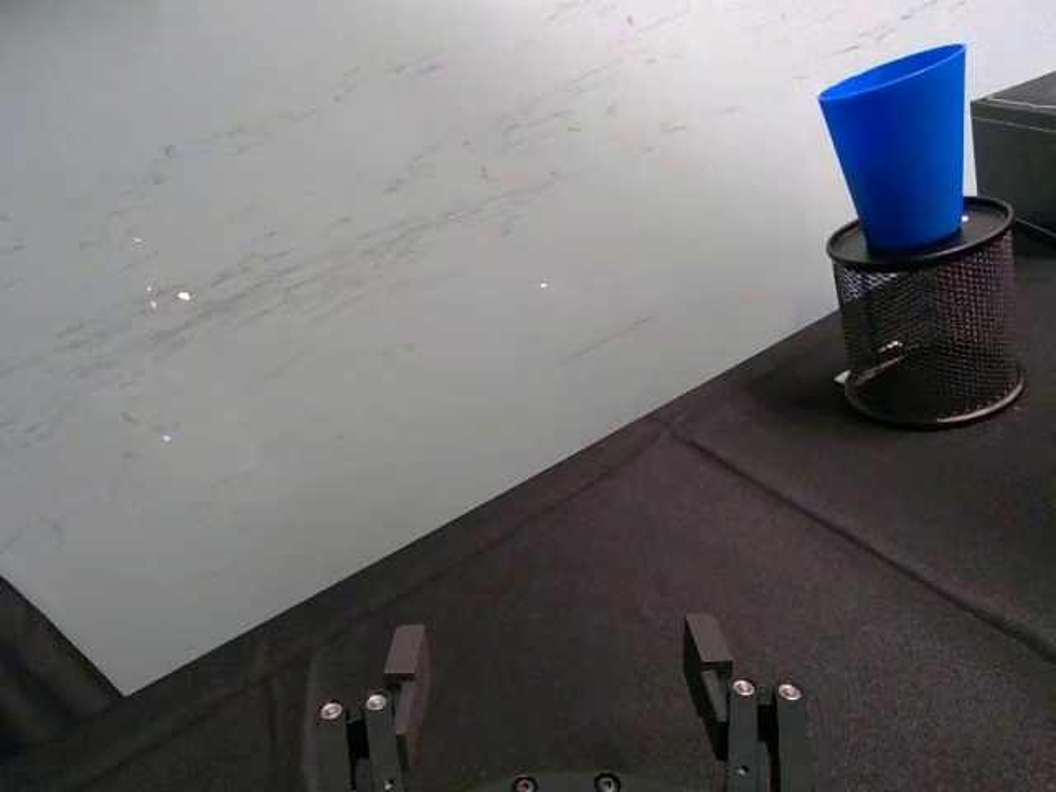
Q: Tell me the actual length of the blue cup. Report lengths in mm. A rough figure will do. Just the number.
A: 94
